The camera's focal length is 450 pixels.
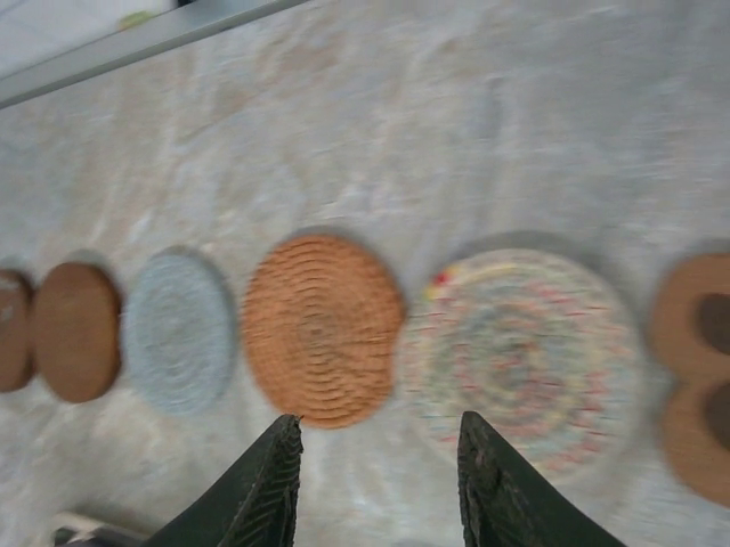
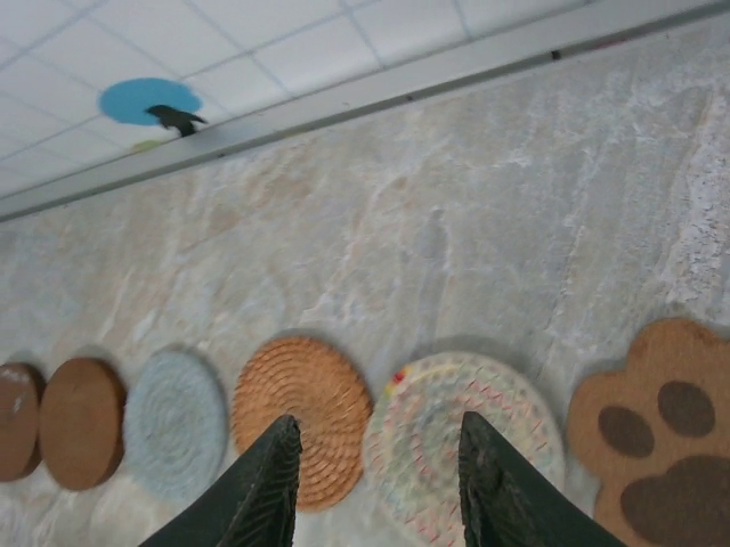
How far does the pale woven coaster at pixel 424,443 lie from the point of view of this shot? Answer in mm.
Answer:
241 millimeters
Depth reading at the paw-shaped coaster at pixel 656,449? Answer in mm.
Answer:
195 millimeters
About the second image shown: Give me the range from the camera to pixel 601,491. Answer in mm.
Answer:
202 millimeters
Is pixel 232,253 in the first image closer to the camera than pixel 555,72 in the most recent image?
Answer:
nope
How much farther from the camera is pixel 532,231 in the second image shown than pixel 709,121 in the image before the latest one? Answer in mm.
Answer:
63 millimeters
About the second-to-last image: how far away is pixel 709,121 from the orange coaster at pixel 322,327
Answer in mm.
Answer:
197 millimeters
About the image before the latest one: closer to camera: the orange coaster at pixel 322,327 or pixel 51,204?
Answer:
the orange coaster at pixel 322,327
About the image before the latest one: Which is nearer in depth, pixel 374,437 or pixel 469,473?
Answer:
pixel 469,473
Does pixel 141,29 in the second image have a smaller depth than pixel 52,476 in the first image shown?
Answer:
yep
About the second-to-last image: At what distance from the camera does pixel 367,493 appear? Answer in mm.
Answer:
237 millimeters
